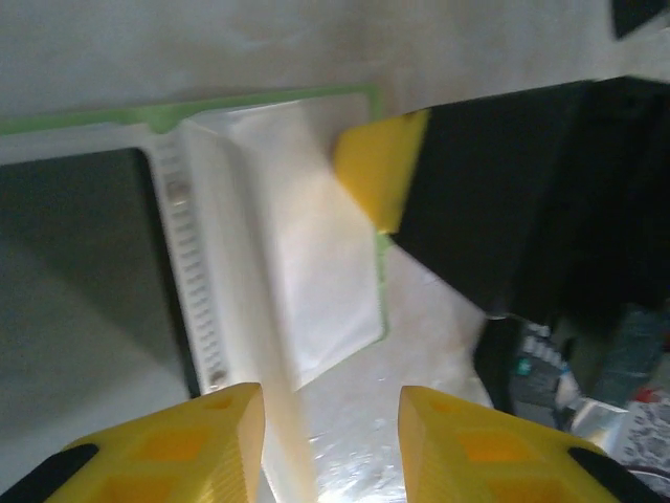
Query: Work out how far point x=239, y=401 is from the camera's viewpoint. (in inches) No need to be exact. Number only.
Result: 3
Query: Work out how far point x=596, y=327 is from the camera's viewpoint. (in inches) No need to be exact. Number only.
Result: 4
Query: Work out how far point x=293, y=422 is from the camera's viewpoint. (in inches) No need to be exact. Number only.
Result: 6
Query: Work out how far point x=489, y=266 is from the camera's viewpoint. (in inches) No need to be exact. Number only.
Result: 4
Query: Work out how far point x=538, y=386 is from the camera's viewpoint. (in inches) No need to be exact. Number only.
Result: 11
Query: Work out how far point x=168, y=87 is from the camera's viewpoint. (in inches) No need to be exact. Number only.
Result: 4
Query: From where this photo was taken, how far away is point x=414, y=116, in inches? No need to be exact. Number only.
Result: 4
